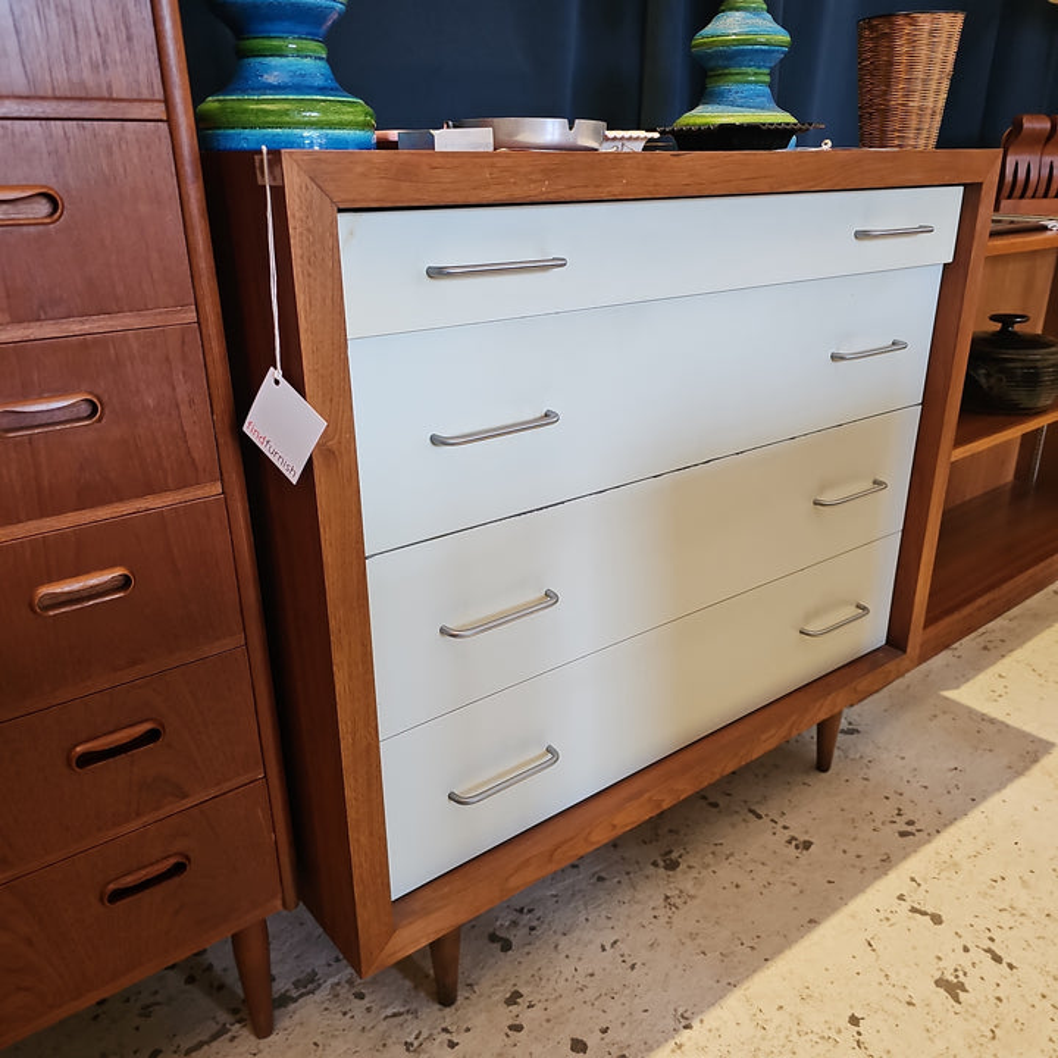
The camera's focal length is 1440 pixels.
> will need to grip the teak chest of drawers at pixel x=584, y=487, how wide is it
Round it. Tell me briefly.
roughly 103 cm
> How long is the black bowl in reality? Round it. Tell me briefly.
Looks like 20 cm.
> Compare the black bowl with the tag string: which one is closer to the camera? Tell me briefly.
The tag string is closer to the camera.
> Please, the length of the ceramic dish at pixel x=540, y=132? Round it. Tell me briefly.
17 cm end to end.
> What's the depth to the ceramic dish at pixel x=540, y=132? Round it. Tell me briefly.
Roughly 164 cm.
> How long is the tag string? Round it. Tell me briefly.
Maybe 23 cm.
